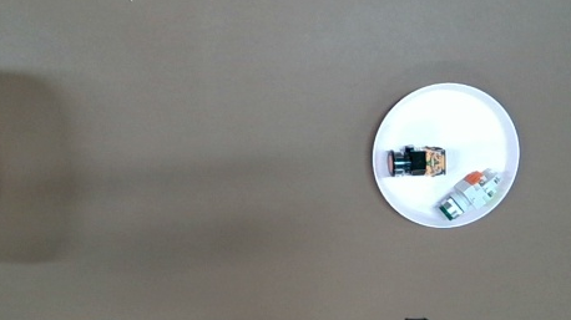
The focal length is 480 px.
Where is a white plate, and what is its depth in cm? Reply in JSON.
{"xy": [455, 117], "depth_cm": 61.7}
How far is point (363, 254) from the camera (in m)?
0.647
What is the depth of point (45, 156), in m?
0.633
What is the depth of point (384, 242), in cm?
64.4
